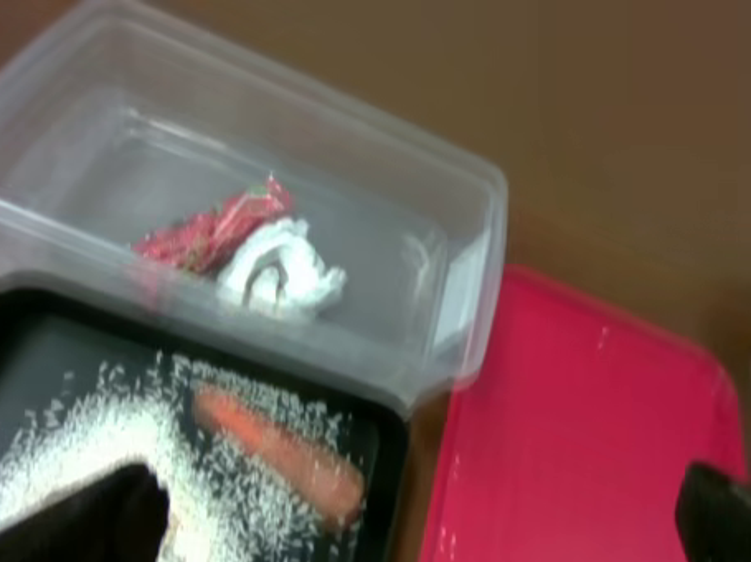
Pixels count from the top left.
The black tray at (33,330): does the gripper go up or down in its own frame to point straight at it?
down

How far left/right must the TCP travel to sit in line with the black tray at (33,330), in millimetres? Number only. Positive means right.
-247

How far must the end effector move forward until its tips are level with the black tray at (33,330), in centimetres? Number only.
22.4

